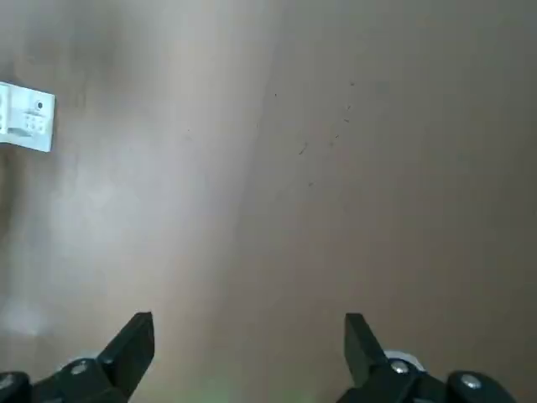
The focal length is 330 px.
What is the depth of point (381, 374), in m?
0.09
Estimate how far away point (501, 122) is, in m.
0.51
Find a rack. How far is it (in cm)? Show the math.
Position in the image: (25, 117)
Edges: (24, 147), (27, 88)
Apparent size = sqrt((27 - 24)**2 + (147 - 88)**2) = 59 px
True size ~ 9.9 cm
Distance from the camera = focal length * true size / apparent size = 330 * 9.9 / 59 = 55.4 cm
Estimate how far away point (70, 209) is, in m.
0.59
